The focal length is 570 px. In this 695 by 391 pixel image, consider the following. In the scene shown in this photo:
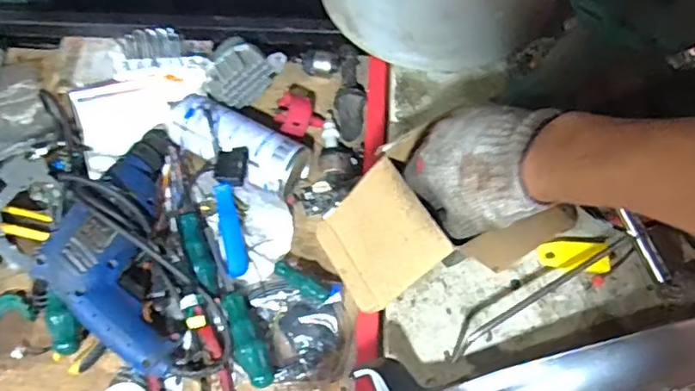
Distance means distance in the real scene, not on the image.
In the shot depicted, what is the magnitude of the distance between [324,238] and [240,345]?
0.15 m

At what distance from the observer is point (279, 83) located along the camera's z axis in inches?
28.63

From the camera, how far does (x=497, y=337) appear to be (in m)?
0.47

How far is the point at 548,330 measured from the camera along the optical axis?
1.559 ft

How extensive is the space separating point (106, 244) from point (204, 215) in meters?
0.11

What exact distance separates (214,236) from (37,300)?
197mm

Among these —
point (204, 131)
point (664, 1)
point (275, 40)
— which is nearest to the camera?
point (664, 1)

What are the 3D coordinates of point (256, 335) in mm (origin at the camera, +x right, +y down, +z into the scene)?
(-91, 140, 575)

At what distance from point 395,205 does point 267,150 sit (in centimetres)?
20.3

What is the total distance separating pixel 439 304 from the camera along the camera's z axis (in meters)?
0.48

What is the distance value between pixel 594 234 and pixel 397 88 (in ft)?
0.74

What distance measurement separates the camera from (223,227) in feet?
2.04

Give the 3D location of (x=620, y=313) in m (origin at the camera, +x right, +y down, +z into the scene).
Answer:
(0.227, 0.098, 0.477)

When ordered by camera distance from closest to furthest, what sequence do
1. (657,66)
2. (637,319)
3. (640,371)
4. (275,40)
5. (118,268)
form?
(640,371) → (637,319) → (657,66) → (118,268) → (275,40)

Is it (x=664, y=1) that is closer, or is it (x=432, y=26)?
(x=664, y=1)

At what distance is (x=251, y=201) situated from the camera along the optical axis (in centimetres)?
64.2

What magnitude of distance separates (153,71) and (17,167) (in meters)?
0.18

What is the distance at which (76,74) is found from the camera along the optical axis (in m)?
0.72

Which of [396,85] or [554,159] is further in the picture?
[396,85]

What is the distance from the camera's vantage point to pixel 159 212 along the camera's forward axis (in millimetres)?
629

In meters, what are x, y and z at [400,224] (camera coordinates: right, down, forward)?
(0.043, 0.024, 0.471)

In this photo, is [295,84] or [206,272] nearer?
[206,272]

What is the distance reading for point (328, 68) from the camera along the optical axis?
0.70 meters
